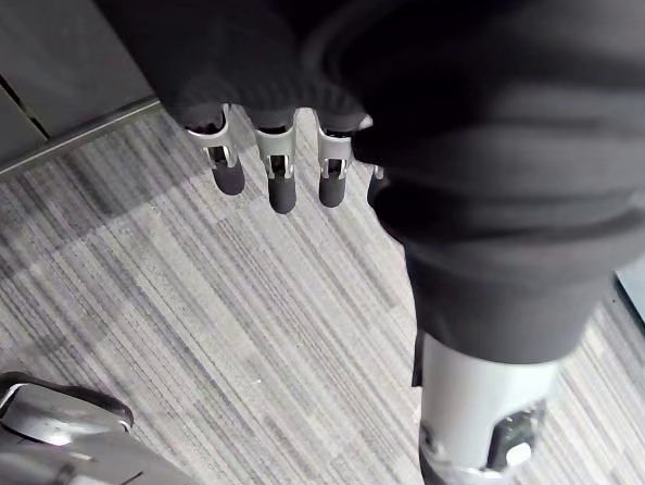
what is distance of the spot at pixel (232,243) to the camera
61 cm

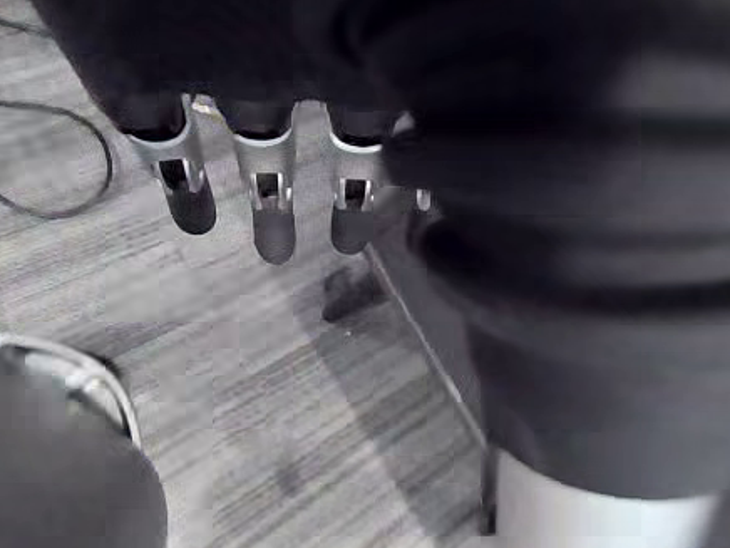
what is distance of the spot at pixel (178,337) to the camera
61 cm

